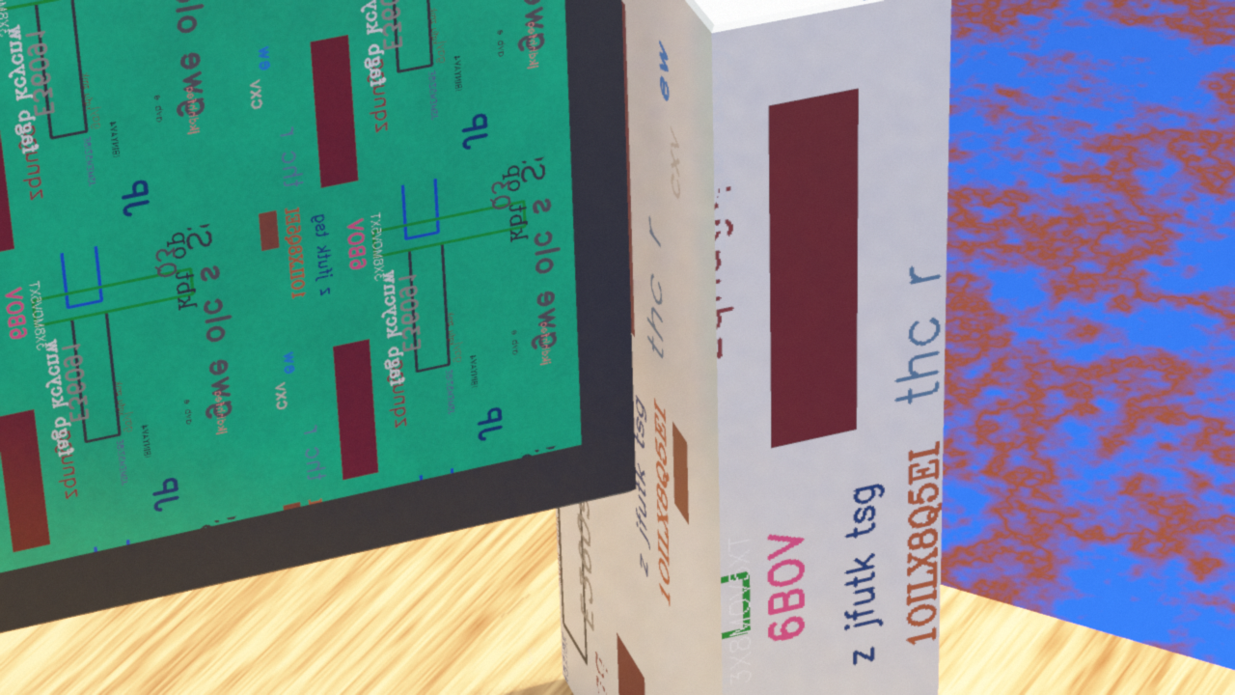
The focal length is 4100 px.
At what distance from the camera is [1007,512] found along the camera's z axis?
94.16 inches

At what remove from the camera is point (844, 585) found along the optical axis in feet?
2.157

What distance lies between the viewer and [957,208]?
105.98 inches

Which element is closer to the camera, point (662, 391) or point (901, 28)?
point (901, 28)

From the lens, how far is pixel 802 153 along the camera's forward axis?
61.3cm

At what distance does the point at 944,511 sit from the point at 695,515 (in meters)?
1.750

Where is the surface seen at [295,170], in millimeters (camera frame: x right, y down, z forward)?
(-47, -26, 597)

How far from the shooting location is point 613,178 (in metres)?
0.617

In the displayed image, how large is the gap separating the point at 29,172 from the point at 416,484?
86mm

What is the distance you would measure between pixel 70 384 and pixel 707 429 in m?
0.101

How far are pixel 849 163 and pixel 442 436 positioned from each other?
0.075 metres

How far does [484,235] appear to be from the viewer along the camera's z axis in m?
0.614

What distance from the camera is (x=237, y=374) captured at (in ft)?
2.005

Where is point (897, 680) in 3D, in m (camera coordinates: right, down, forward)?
(0.046, 0.054, 0.671)

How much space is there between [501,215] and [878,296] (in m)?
0.061

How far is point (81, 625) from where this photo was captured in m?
0.777

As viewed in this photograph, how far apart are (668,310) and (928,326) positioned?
0.136 ft

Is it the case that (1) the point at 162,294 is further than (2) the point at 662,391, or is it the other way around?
(2) the point at 662,391

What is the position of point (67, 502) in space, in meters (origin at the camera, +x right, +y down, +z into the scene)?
(-0.082, 0.023, 0.612)

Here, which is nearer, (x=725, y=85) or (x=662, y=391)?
(x=725, y=85)

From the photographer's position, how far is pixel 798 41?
603 millimetres
